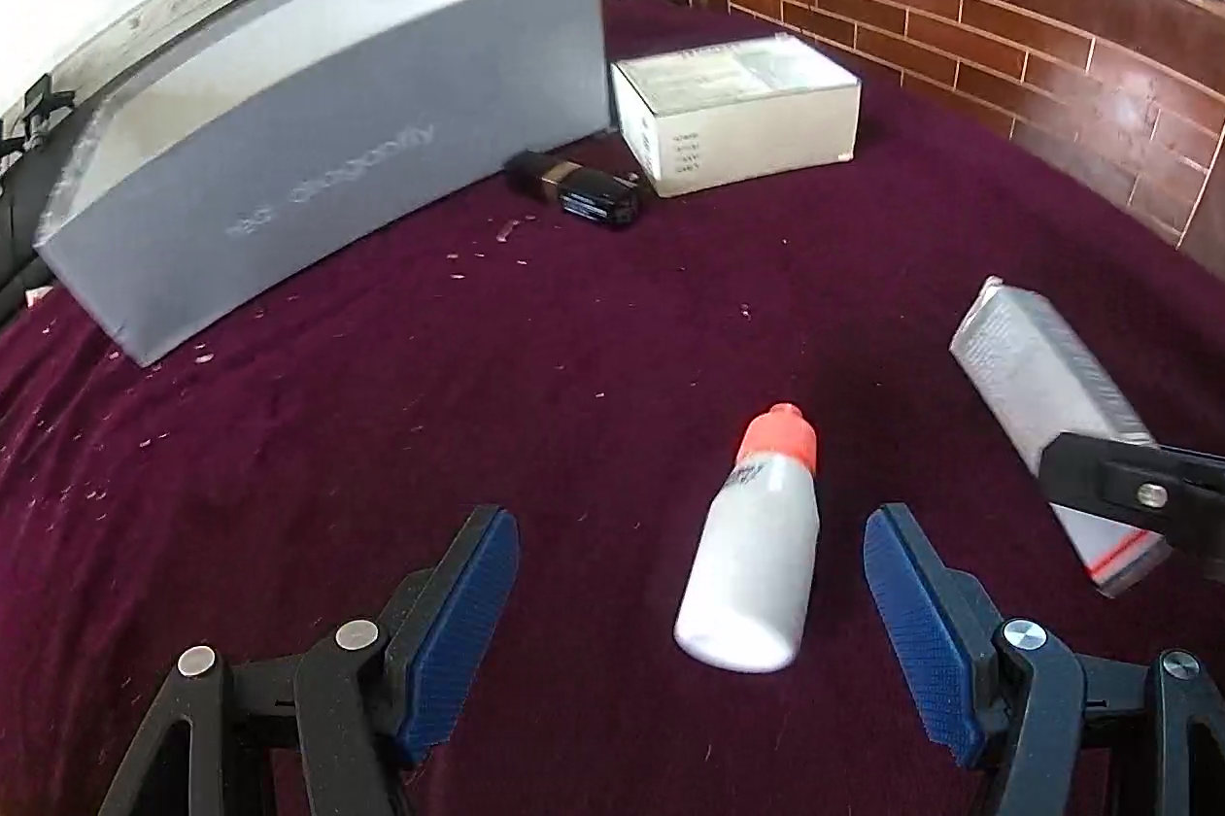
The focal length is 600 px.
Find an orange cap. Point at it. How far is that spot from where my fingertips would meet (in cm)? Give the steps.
Where the fingertips would meet: pixel (685, 517), depth ≈ 13.1 cm
Orange cap: pixel (780, 438), depth ≈ 14.8 cm
Forward = object depth − fingertip depth = 14.8 − 13.1 = 1.7 cm
Right of the fingertips ≈ 2.4 cm
Down from the fingertips ≈ -1.6 cm
Straight-line distance = √(forward² + right² + down²) = √(1.7² + 2.4² + (-1.6)²) = 3.3 cm
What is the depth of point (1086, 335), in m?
0.189
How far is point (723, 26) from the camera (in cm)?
41.0
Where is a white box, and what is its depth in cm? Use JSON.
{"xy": [736, 108], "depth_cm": 23.8}
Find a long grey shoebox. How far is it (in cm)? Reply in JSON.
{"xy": [323, 132], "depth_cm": 20.3}
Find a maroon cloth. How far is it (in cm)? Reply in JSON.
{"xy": [391, 443], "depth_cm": 17.9}
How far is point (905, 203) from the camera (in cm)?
24.7
